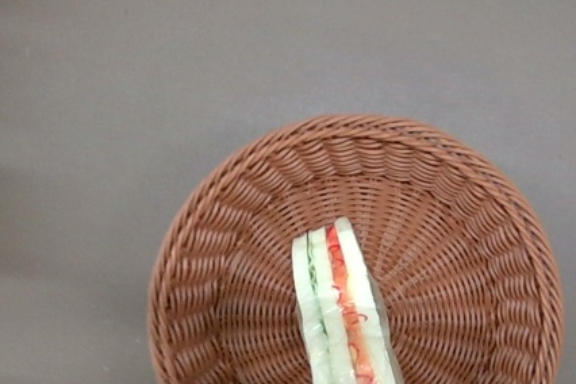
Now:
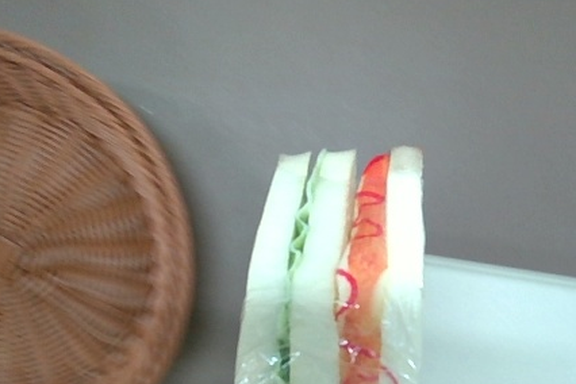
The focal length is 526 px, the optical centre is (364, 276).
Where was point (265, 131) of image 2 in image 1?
out of view
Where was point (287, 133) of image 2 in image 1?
out of view
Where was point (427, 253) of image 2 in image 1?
out of view
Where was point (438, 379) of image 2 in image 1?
out of view
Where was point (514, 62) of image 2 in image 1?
out of view
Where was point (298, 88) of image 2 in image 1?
out of view
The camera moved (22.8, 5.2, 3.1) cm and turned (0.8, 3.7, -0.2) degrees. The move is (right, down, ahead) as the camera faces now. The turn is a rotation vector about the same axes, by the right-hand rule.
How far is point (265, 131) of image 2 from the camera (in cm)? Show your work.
Match in image 1: out of view, so can't triangulate
Depth by eye ≈ 39.4 cm
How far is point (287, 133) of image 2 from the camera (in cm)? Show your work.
Match in image 1: out of view, so can't triangulate
Depth by eye ≈ 39.6 cm
